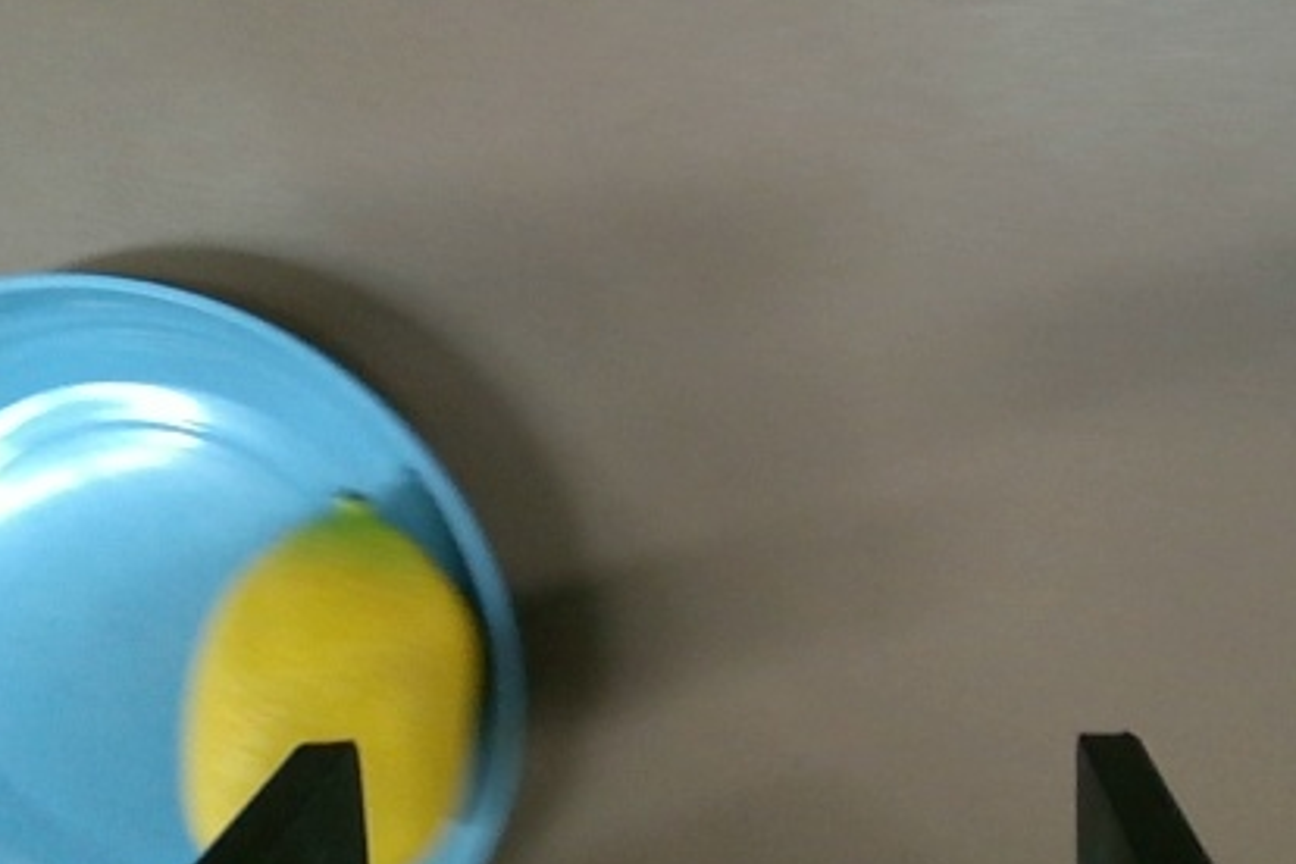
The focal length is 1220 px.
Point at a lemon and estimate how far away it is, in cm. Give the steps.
Position in the image: (342, 637)
Edges: (199, 652), (476, 716)
Apparent size = √((476 − 199)² + (716 − 652)²) = 284 px
Actual size ≈ 6.1 cm
Depth = focal length × actual size / apparent size = 1220 × 6.1 / 284 = 26.2 cm
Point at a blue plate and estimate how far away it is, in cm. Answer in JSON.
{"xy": [42, 461], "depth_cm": 29.1}
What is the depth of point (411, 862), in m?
0.270
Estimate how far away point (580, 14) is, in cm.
28.3
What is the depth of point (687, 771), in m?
0.316
